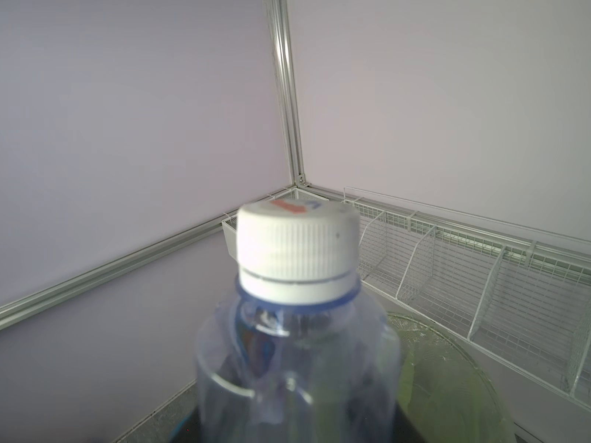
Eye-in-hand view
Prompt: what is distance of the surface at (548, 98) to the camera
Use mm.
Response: 331 mm.

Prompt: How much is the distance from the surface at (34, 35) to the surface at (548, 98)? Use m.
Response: 0.77 m.

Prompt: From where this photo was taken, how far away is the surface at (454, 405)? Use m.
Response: 0.40 m.

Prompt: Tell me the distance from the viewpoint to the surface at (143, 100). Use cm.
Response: 50 cm.

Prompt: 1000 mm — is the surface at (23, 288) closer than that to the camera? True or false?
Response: True.

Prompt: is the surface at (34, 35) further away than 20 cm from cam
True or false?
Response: True.

